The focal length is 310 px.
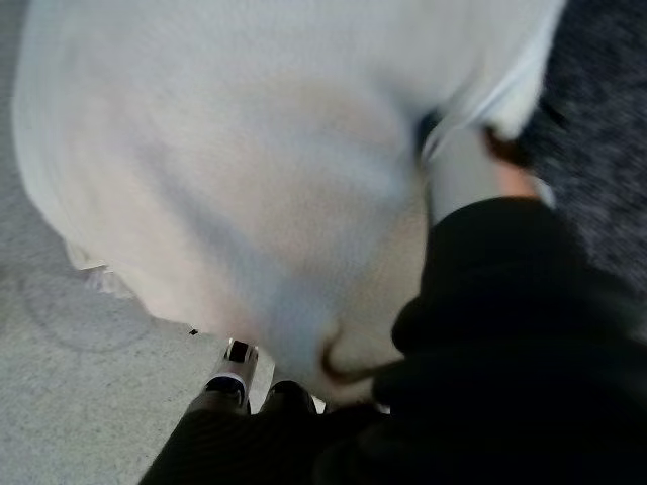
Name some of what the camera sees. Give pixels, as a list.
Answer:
- cushion (222, 153)

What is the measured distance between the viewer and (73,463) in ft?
0.889

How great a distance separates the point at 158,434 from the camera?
0.991 feet
